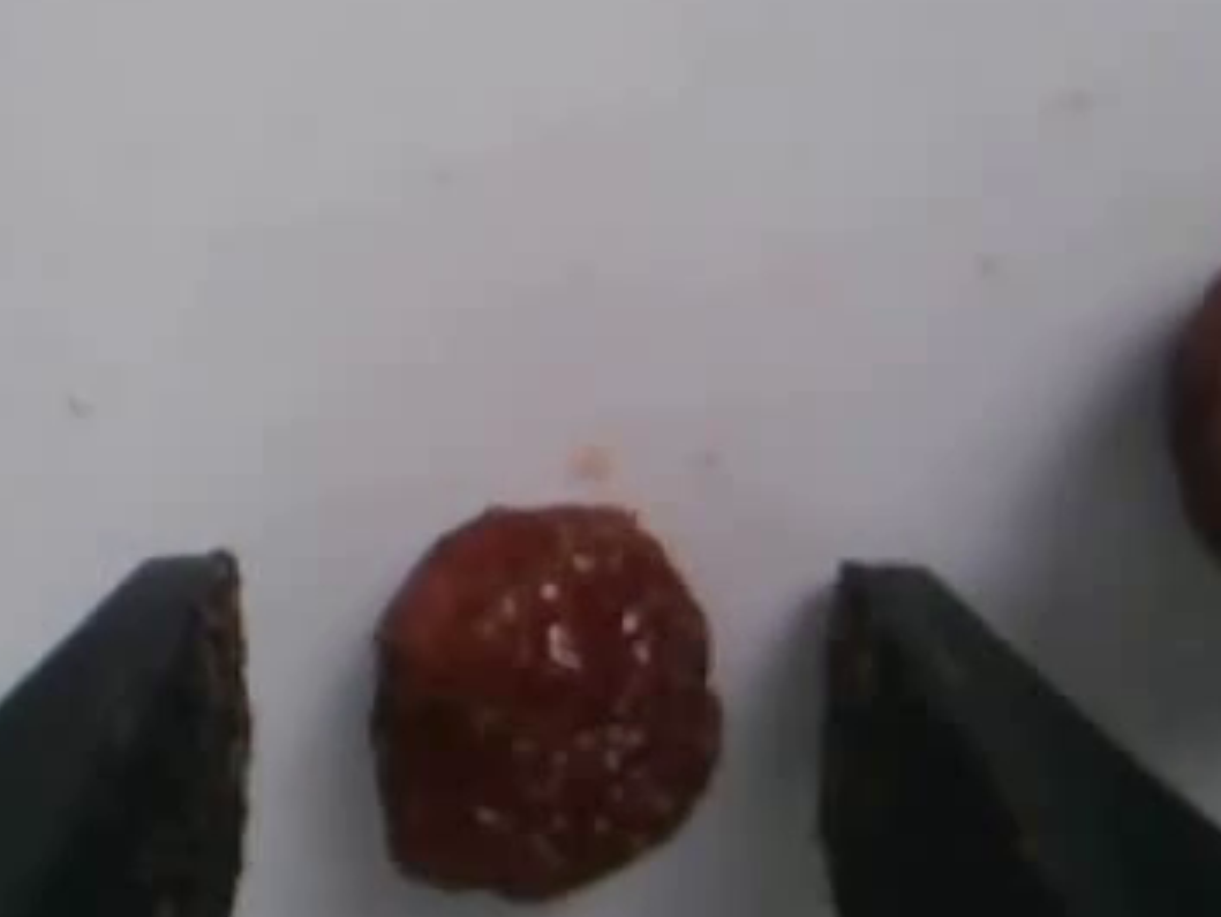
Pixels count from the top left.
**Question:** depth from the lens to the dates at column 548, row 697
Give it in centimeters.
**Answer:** approx. 11.1 cm

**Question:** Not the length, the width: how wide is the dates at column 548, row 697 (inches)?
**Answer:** approx. 0.9 in

